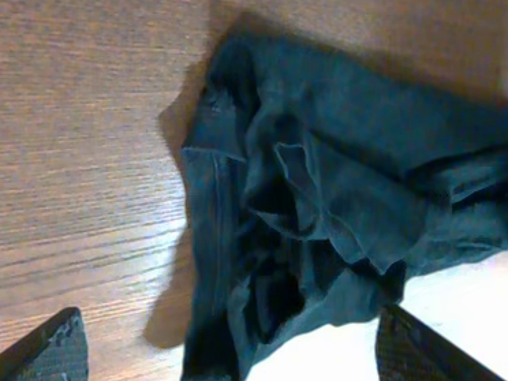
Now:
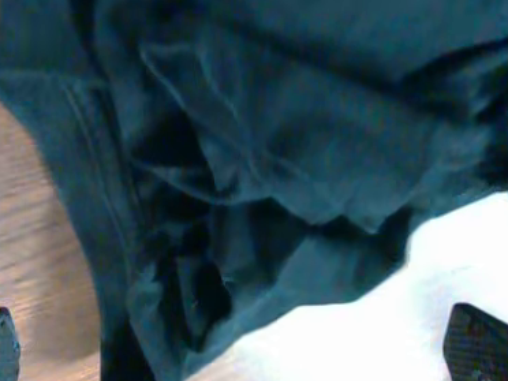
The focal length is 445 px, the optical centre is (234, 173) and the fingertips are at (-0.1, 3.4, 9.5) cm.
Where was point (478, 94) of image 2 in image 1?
[455, 190]
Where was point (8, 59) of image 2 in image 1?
[195, 140]
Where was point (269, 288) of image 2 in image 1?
[321, 299]
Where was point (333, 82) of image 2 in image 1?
[367, 172]
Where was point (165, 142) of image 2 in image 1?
[268, 198]
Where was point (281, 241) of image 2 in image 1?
[329, 270]
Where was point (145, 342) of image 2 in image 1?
[235, 331]
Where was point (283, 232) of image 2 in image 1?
[330, 265]
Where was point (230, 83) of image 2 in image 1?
[314, 167]
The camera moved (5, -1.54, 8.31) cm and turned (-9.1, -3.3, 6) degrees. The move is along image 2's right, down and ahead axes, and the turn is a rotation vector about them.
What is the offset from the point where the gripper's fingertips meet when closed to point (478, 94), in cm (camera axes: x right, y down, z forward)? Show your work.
Match in image 1: (455, 190)
Lens distortion: small
Without the rotation = (455, 190) rotated by (9.1, 3.3, -6) degrees = (487, 93)
Shift in x = 487 - 478 = 9 px, too small to triangulate
Depth ≈ 20.0 cm
Right of the camera = (x - centre x) · depth / focal length = (478 - 234) · 20.0 / 445 = 11.0 cm
Down from the camera = (y - centre y) · depth / focal length = (94 - 173) · 20.0 / 445 = -3.6 cm
Offset = (right, down, depth) - fingertips = (11.0, -3.6, 20.0) - (-0.1, 3.4, 9.5) = (11.1, -7.0, 10.5) cm
Between the fingers? no
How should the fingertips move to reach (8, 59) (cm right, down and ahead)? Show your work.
Match in image 1: (195, 140)
Lens distortion: small
Without the rotation = (195, 140) rotated by (9.1, 3.3, -6) degrees = (213, 71)
Shift in x = 213 - 8 = 205 px
Pixels from centre = 213 - 234 = -21 px
Depth = (focal length · move right - pixels from centre · move ahead) / shift = (445 · 5 - (-21) · 8.31) / 205 = (2225 - (-174.51)) / 205 = 2399.51 / 205 = 11.7 cm
Right of the camera = (x - centre x) · depth / focal length = (8 - 234) · 11.7 / 445 = -5.9 cm
Down from the camera = (y - centre y) · depth / focal length = (59 - 173) · 11.7 / 445 = -3.0 cm
Offset = (right, down, depth) - fingertips = (-5.9, -3.0, 11.7) - (-0.1, 3.4, 9.5) = (-5.8, -6.4, 2.2) cm
Between the fingers? no
